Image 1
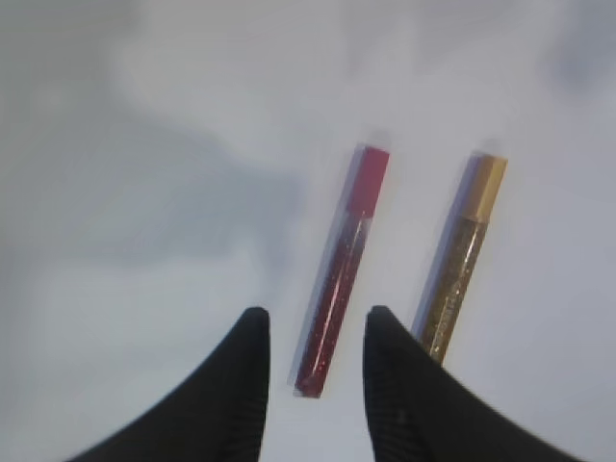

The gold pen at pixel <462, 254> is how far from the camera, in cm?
22.4 centimetres

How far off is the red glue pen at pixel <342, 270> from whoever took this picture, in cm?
22.6 centimetres

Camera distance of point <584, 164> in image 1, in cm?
23.1 centimetres

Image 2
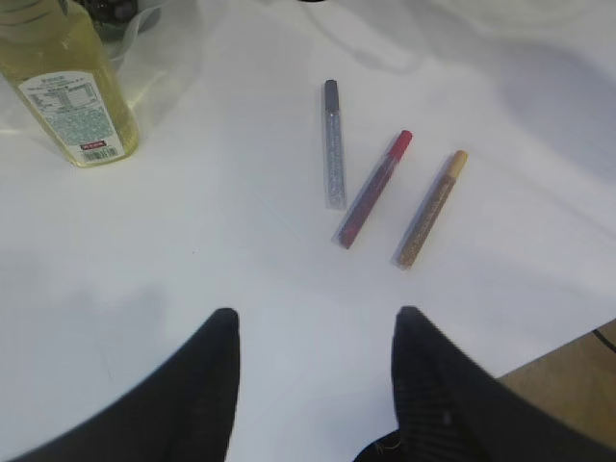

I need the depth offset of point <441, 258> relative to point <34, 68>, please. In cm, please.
12.8 centimetres

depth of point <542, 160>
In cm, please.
46.3 centimetres

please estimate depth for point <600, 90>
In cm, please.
50.2 centimetres

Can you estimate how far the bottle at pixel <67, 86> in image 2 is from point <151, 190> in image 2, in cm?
11.8 centimetres

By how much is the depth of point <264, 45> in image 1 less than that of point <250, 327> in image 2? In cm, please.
15.7 centimetres

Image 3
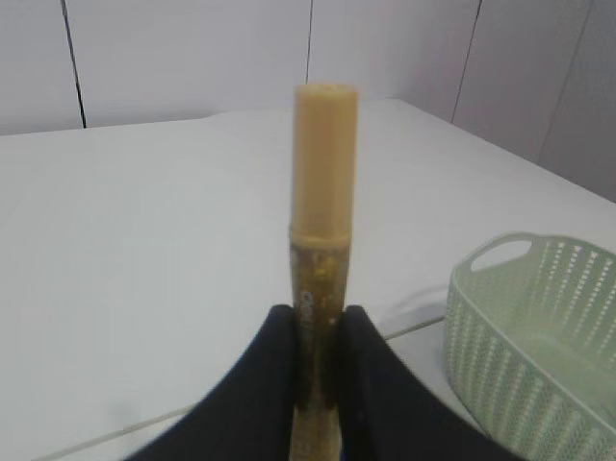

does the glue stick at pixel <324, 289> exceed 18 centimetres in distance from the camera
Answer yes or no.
No

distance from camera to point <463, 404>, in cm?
35.1 centimetres

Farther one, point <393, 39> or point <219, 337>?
Point <393, 39>

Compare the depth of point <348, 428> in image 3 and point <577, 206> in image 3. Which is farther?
Point <577, 206> in image 3

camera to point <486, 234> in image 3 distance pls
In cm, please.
56.3 centimetres

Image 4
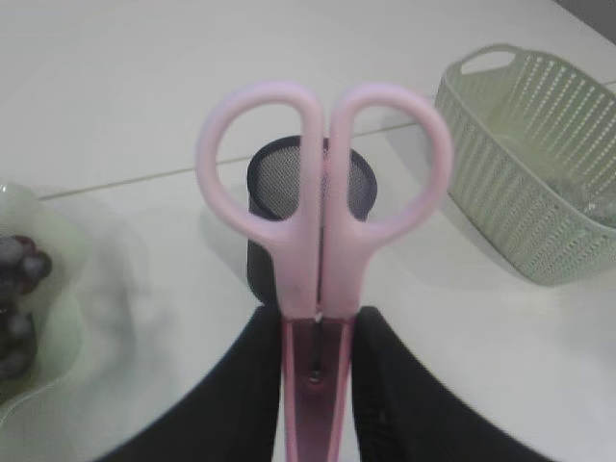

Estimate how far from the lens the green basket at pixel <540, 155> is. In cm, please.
50.4 centimetres

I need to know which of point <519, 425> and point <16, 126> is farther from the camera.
Point <16, 126>

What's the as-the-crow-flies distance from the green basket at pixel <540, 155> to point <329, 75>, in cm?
25.0 centimetres

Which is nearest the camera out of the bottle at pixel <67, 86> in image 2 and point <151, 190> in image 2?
The bottle at pixel <67, 86> in image 2

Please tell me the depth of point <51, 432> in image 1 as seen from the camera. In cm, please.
24.4 centimetres

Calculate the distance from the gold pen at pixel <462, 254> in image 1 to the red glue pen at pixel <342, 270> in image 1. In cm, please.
5.7 centimetres

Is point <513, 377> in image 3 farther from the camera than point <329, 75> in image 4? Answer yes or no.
No

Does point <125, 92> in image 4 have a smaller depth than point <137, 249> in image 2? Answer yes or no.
No

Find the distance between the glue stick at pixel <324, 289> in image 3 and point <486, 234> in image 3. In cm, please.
50.7 centimetres

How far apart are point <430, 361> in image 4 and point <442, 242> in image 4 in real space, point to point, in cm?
11.5 centimetres

